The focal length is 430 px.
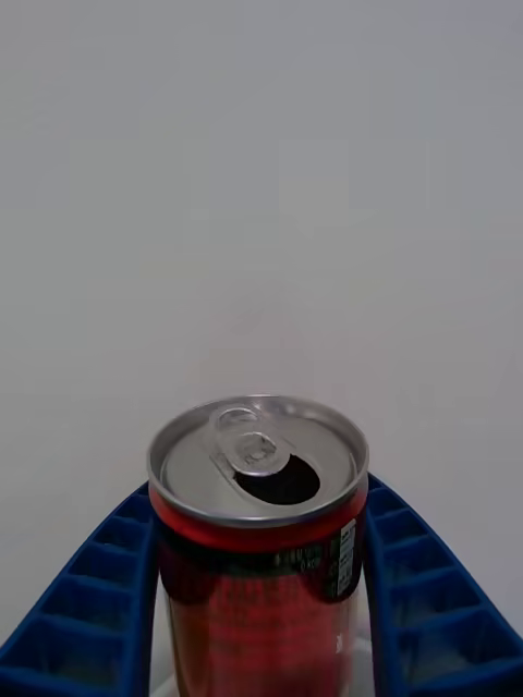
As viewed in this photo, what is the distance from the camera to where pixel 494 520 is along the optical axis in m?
0.26

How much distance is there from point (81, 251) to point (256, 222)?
0.11 m

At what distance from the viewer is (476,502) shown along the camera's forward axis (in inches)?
10.39

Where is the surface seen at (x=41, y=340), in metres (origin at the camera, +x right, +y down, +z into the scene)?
(-0.137, -0.007, 0.273)

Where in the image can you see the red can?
(258, 523)

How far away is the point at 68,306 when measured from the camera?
270 mm

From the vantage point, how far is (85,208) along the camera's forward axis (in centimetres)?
26.4

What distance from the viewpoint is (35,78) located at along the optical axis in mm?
256

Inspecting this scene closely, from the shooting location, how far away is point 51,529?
0.28 m

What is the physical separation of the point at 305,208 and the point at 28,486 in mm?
252

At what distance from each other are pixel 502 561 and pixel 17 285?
0.35m

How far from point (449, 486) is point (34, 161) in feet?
1.07

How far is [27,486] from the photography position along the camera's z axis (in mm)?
280

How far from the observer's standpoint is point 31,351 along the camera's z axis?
27.4 cm

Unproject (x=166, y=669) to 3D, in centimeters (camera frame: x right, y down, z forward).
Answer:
(-5.4, 19.1, 25.4)
